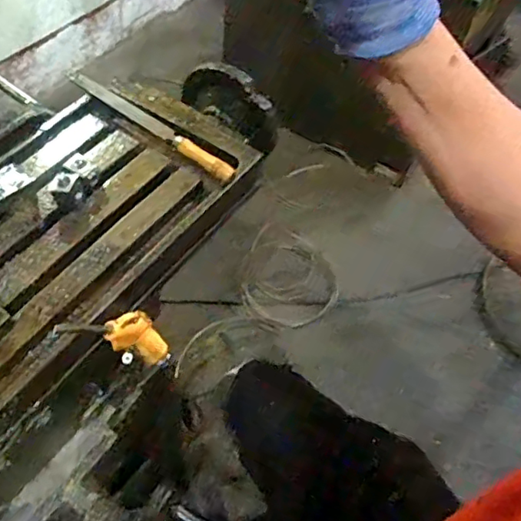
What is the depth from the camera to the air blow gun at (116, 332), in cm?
55.9
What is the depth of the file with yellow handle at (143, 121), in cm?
66.9
